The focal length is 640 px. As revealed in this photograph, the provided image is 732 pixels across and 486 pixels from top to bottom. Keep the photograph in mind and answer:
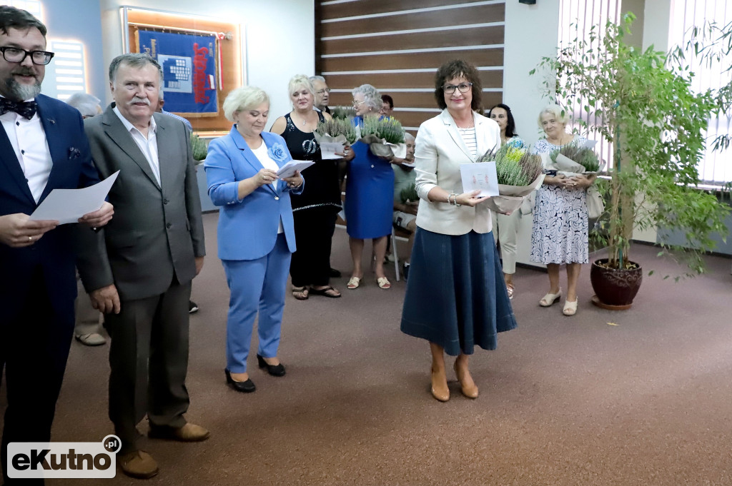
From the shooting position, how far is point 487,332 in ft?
10.6

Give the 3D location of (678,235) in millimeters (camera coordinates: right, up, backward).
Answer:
(3429, 86, -7055)

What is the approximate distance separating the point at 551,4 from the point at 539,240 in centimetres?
235

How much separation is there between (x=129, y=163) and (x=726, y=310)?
453cm

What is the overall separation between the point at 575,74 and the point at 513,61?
158cm

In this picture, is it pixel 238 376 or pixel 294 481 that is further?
pixel 238 376

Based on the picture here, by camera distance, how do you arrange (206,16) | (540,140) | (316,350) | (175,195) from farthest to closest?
(206,16) → (540,140) → (316,350) → (175,195)

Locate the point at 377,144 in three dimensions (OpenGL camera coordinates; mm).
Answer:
(96, 800, -5207)

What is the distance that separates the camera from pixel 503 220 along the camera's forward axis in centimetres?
541

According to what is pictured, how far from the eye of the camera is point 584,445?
2.91 metres

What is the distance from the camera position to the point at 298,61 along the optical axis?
28.8ft

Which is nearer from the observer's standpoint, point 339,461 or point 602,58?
point 339,461

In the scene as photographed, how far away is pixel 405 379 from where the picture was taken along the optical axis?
3662 mm

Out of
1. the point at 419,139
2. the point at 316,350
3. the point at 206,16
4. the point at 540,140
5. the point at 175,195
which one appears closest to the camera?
the point at 175,195

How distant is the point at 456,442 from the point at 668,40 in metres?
5.63

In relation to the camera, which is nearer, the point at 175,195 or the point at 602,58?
the point at 175,195

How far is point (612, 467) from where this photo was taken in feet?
8.95

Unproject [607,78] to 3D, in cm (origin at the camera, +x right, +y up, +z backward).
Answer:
(176, 120, -467)

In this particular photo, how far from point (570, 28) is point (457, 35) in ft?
4.21

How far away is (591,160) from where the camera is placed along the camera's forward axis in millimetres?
4660

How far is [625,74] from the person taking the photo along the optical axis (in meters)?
4.46

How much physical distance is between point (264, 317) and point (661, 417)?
2136mm

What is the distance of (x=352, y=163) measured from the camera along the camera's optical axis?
5.42m
